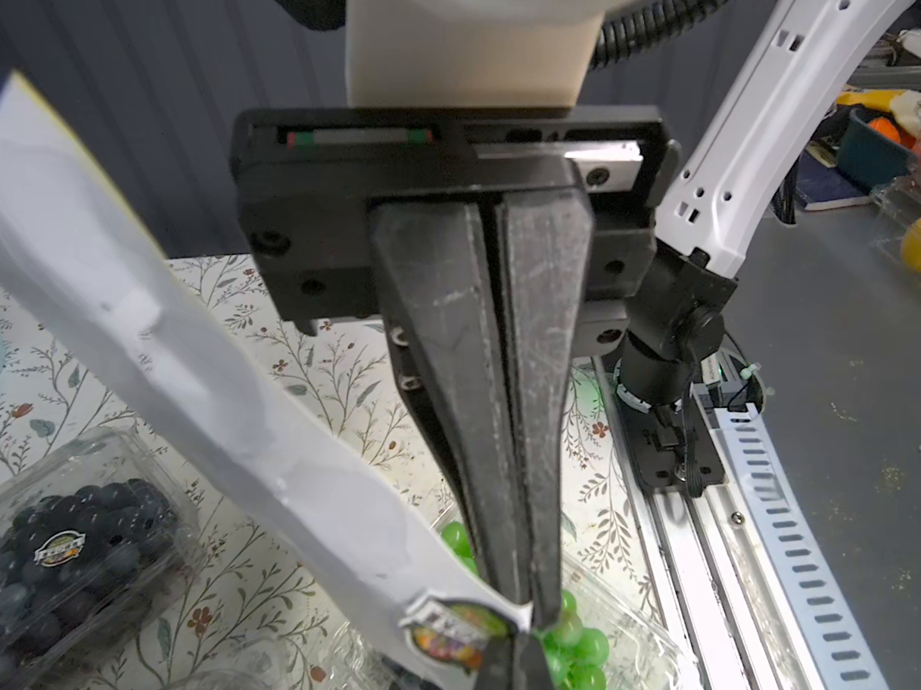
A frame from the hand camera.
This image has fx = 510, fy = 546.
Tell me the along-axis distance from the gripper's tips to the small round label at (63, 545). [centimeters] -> 17.0cm
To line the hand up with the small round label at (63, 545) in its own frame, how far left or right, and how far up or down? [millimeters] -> 272mm to the left and 140mm down
